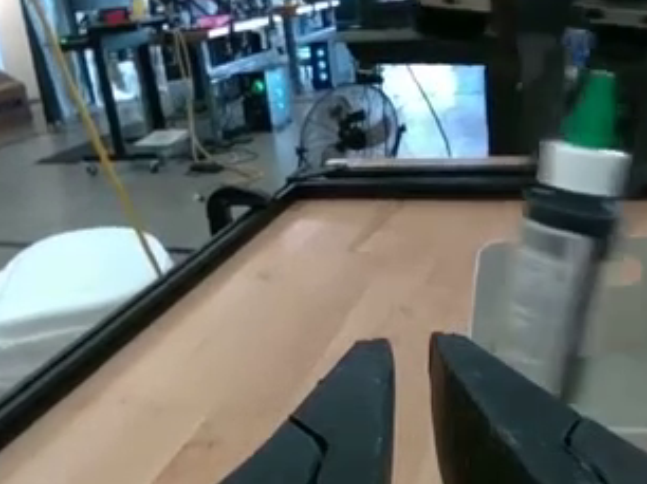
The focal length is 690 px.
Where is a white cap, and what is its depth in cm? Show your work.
Pixel: (578, 170)
Endpoints: (539, 161), (624, 177)
Size in pixels = √((624 - 539)² + (177 - 161)²) = 86 px
Actual size ≈ 2.8 cm
Depth = focal length · actual size / size in pixels = 690 · 2.8 / 86 = 22.5 cm
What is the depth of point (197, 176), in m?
4.101
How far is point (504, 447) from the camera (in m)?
0.071
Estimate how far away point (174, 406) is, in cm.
45.3
